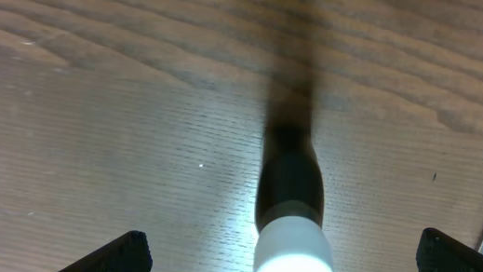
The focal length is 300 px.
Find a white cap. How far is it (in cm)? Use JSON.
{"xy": [293, 265], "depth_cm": 10.6}
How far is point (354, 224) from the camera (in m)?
0.235
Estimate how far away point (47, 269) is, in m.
0.251
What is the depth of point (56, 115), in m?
0.206
